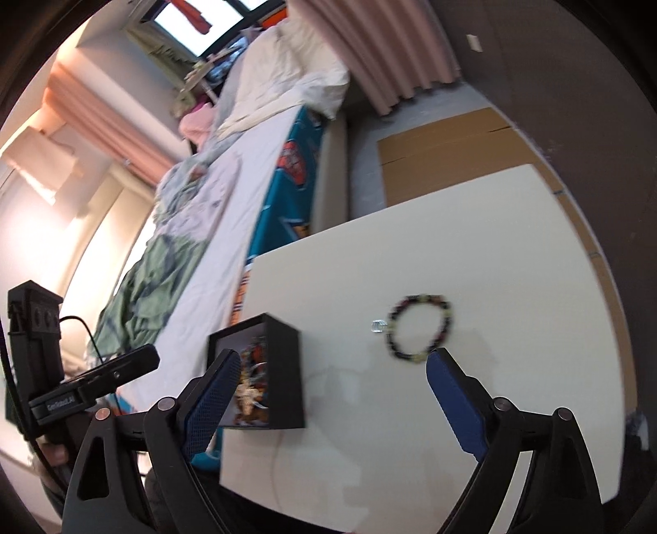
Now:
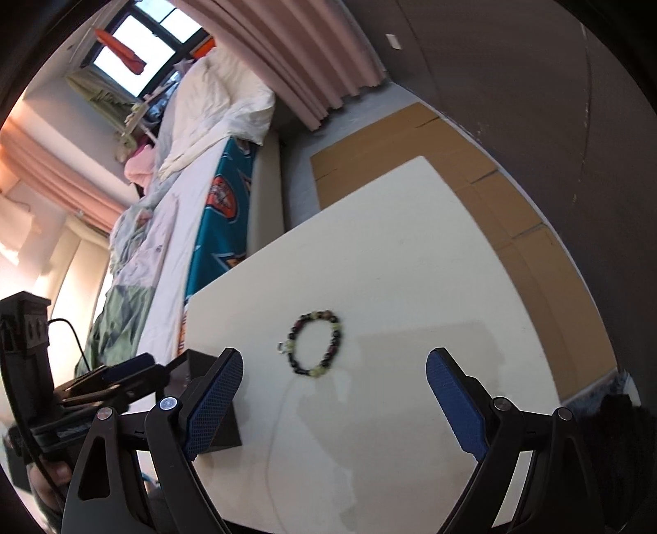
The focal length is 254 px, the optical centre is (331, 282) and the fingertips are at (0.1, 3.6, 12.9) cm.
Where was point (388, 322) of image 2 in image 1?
[499, 317]
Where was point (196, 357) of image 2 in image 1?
[271, 322]
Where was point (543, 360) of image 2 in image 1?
[617, 373]
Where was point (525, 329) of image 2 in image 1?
[610, 344]
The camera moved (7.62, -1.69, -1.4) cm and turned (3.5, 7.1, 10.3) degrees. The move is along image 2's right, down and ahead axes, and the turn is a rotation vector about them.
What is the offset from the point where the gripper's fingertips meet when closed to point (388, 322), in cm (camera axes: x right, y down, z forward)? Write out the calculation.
Match in image 1: (499, 317)
Lens distortion: too large to triangulate
Depth by eye: about 20.9 cm
Right of the camera: about 4.8 cm
Down from the camera: about 3.4 cm
Offset = (right, down, depth) - fingertips = (4.8, 3.4, 20.9) - (0.1, 3.6, 12.9) = (4.7, -0.2, 8.0) cm
Would the fingertips close on that exact spot? no
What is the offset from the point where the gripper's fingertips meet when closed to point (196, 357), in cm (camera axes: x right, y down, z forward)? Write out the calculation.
Match in image 1: (271, 322)
Lens distortion: too large to triangulate
Depth by eye: about 25.6 cm
Right of the camera: about -15.8 cm
Down from the camera: about 8.7 cm
Offset = (right, down, depth) - fingertips = (-15.8, 8.7, 25.6) - (0.1, 3.6, 12.9) = (-15.9, 5.1, 12.7) cm
Would the fingertips close on that exact spot? no
